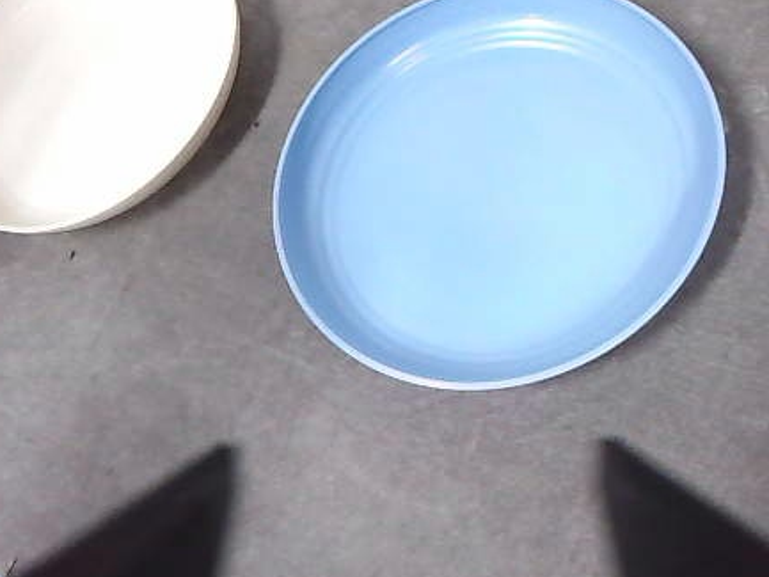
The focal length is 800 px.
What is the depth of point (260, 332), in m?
0.382
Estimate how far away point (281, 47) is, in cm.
44.4
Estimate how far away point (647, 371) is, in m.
0.324
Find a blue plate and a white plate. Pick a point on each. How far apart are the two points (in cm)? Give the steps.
Blue plate: at (501, 174), depth ~ 36.9 cm
White plate: at (84, 86), depth ~ 47.0 cm
Gap in the image plane ~ 24.2 cm
Depth gap = 47.0 - 36.9 = 10.1 cm
Total distance = sqrt(gap in the image plane**2 + depth gap**2) = sqrt(24.2**2 + 10.1**2) = 26.2 cm
